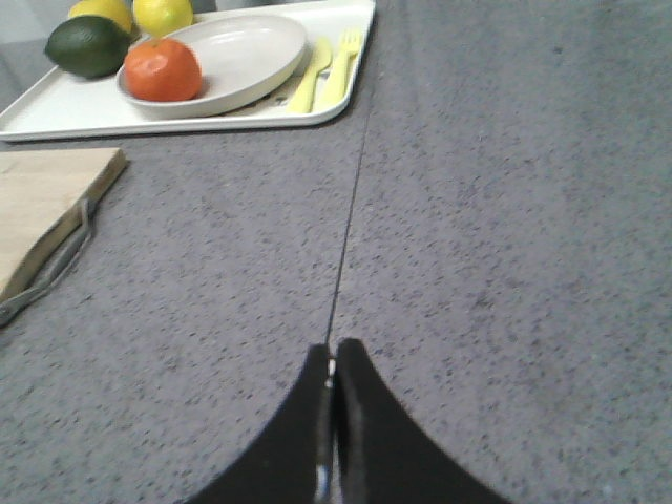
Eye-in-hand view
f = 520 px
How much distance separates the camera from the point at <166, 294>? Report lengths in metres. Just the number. 0.336
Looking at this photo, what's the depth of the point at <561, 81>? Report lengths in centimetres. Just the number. 45.0
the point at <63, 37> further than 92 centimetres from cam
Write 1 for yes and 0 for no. 0
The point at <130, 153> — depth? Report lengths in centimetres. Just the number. 47.8
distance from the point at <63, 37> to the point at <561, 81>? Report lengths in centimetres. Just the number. 51.2
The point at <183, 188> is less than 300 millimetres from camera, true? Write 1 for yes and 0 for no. 0
